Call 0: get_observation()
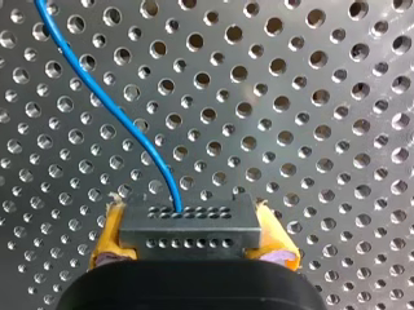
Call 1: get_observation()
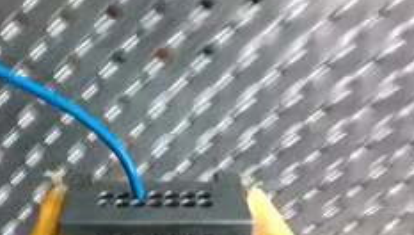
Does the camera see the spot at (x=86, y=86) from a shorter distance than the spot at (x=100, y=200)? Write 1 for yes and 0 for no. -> 0
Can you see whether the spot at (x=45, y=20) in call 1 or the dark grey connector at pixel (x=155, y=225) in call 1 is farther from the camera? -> the spot at (x=45, y=20) in call 1
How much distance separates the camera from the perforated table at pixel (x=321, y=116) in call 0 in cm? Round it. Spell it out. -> twenty-two centimetres
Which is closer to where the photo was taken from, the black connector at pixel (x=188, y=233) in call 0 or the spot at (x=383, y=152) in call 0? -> the black connector at pixel (x=188, y=233) in call 0
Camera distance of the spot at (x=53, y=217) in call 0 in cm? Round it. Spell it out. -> twenty-five centimetres
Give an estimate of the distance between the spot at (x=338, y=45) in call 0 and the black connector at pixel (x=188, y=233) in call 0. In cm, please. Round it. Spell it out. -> fourteen centimetres
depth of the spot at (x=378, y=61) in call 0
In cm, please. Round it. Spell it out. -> twenty-one centimetres
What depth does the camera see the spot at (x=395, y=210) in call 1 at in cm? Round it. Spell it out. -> twenty-seven centimetres
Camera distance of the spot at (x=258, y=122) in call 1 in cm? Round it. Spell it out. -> twenty-five centimetres
